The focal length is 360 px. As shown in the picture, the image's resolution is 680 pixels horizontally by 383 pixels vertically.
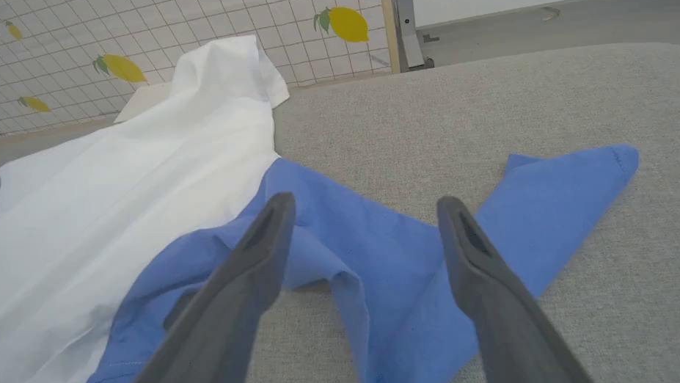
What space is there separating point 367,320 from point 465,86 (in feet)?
0.837

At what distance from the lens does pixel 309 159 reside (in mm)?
301

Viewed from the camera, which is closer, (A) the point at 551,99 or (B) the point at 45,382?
(B) the point at 45,382

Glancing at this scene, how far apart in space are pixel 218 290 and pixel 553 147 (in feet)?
0.867

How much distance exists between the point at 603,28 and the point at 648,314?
41.57 inches

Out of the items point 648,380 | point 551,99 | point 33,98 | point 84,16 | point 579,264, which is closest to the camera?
point 648,380

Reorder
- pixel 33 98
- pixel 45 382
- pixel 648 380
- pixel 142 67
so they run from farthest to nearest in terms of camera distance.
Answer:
pixel 33 98 → pixel 142 67 → pixel 45 382 → pixel 648 380

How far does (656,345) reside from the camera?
0.564 feet

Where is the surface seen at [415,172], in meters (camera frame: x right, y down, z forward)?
(0.057, -0.014, 0.268)

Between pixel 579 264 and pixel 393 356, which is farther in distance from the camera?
pixel 579 264

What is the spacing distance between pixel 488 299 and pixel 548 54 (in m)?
0.365

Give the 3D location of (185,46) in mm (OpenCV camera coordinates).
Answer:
(-375, -354, 876)

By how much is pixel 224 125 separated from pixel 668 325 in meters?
0.344

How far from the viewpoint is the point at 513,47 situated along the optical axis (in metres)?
0.949

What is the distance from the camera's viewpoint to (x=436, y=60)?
97.3 centimetres

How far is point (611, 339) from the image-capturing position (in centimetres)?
17.7

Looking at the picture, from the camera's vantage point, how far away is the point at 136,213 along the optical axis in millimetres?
298

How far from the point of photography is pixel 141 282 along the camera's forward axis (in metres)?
0.221

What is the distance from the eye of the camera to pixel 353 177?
277 millimetres

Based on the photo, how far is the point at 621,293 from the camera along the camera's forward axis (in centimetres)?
18.9

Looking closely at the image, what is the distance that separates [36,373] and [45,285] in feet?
0.196

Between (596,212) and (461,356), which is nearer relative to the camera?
(461,356)

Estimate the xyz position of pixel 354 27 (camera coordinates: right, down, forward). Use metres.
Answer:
(0.035, -0.375, 0.808)
